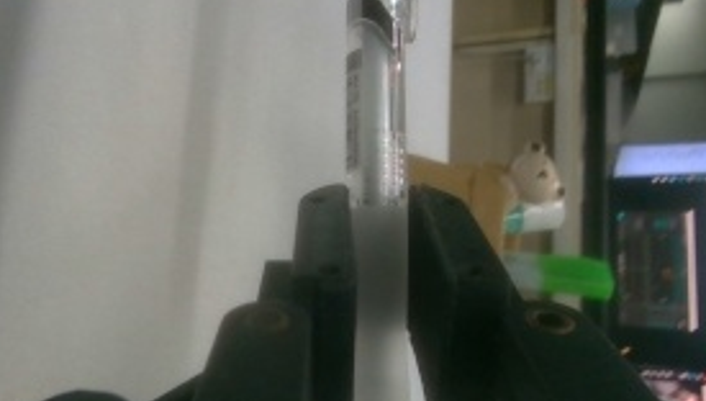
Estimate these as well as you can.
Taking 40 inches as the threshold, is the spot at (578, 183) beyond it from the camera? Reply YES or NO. YES.
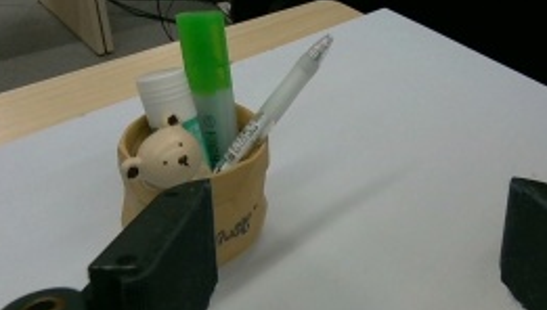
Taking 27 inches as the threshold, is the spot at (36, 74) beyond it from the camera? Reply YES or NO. YES.
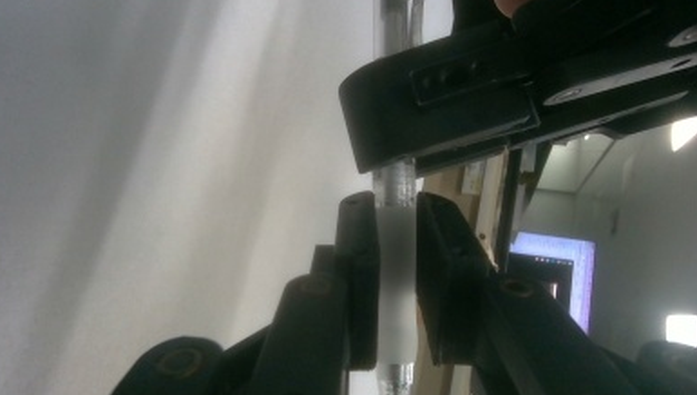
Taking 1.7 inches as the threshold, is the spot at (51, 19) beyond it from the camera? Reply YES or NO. YES.
